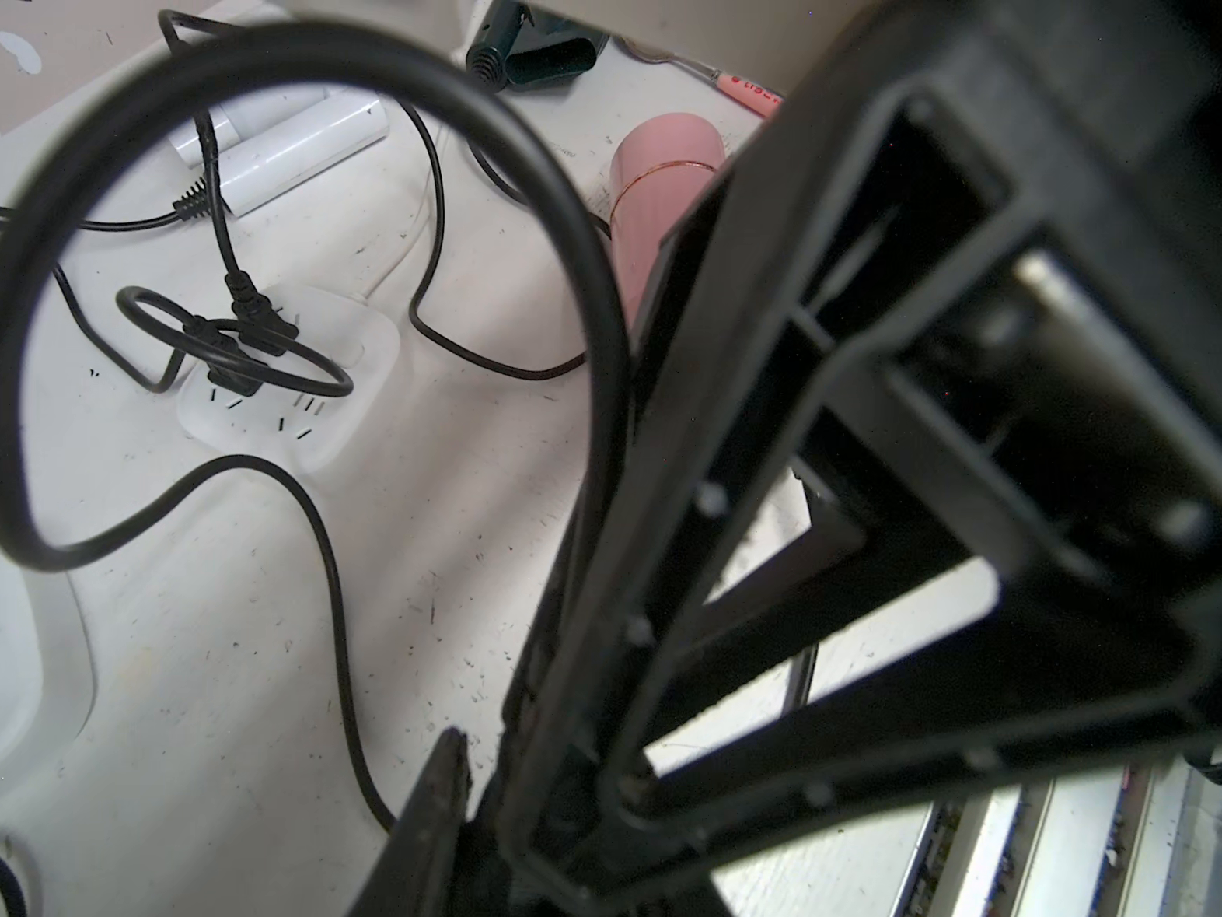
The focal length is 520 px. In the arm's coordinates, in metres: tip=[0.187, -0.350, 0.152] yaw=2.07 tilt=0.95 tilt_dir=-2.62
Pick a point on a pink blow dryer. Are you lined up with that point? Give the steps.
Pink blow dryer: at (665, 170)
Going straight down, the gripper lands at: (535, 752)
Error right in the image ≈ 0.064 m
Error up in the image ≈ 0.244 m
Image right, in the arm's axes = (cos(yaw), sin(yaw)) = (cos(2.07), sin(2.07)) = (-0.479, 0.878)
Image up, in the arm's axes = (-sin(yaw), cos(yaw)) = (-0.878, -0.479)
Move = error right · image right + error up · image up = 0.064 · (-0.479, 0.878) + 0.244 · (-0.878, -0.479) = (-0.245, -0.061) m
Goal = tip + move = (0.187, -0.350) + (-0.245, -0.061) = (-0.058, -0.411) m
Length of the move = √((-0.245)² + (-0.061)²) = 0.252 m
Lined up (within 0.02 m)? 0.252 ≥ 0.02, so no
